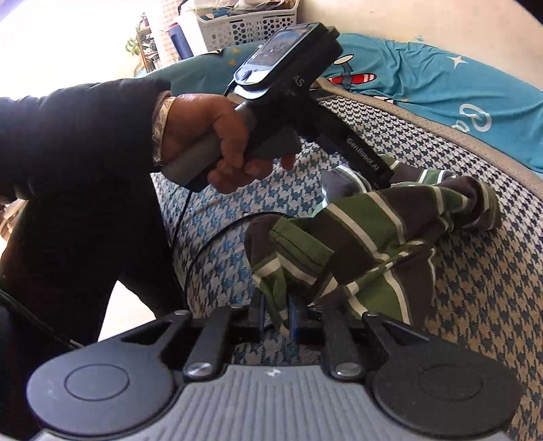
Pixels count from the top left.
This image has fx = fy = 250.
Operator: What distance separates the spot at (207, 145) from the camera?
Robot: around 19.7 cm
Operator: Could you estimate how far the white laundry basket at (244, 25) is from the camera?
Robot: around 58.5 cm
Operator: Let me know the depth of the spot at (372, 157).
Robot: around 17.4 cm
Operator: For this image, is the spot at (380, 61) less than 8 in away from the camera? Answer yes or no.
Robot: no
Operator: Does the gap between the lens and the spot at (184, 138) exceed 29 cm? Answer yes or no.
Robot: no
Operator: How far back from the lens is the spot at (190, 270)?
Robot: around 28.8 cm
